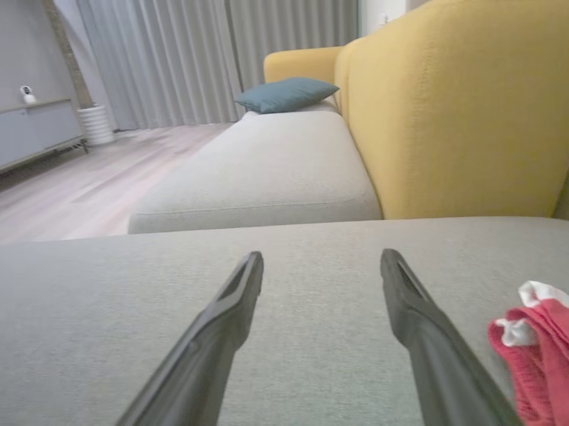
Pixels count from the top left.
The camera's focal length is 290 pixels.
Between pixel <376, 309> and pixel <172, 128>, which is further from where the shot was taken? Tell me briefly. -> It's pixel <172, 128>.
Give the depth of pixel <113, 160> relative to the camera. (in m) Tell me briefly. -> Roughly 2.63 meters.
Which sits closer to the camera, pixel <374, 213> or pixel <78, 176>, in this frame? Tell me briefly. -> Pixel <374, 213> is in front.
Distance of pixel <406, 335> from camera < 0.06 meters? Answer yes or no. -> no
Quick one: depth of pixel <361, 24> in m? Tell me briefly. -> 2.89 meters.
